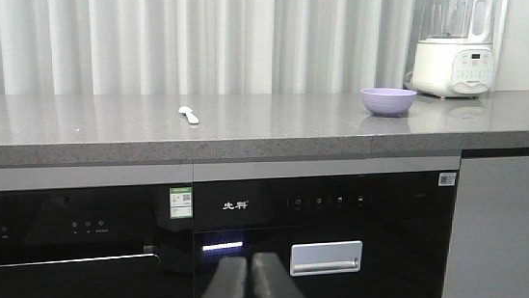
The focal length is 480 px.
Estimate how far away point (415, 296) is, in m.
1.123
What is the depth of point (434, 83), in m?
1.474
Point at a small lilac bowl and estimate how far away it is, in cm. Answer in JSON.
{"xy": [383, 100], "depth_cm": 113.5}
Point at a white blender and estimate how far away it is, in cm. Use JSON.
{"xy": [454, 59], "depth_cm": 141.0}
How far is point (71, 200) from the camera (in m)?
0.906
